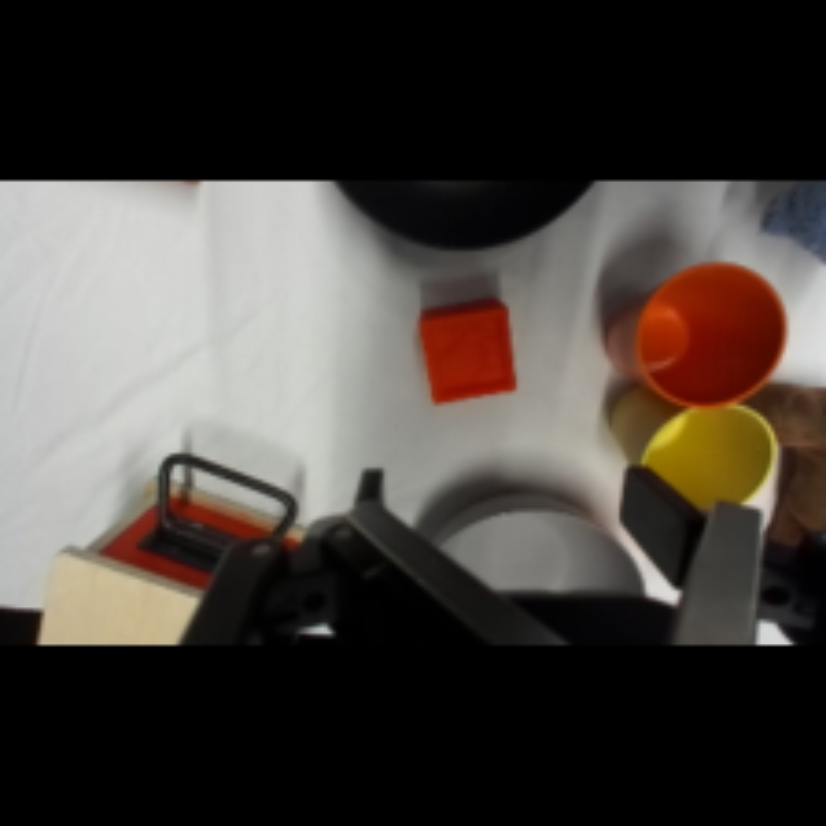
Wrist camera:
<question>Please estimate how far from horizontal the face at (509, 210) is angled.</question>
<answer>Approx. 64 deg.</answer>
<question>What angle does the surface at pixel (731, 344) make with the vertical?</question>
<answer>Approx. 3 deg.</answer>
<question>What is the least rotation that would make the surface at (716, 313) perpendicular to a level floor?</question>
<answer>Approx. 9 deg.</answer>
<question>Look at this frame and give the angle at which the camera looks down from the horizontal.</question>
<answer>Approx. 71 deg.</answer>
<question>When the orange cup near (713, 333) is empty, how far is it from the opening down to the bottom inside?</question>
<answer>Approx. 8.2 centimetres.</answer>
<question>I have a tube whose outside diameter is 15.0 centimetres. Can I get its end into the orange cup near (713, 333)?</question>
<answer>No.</answer>
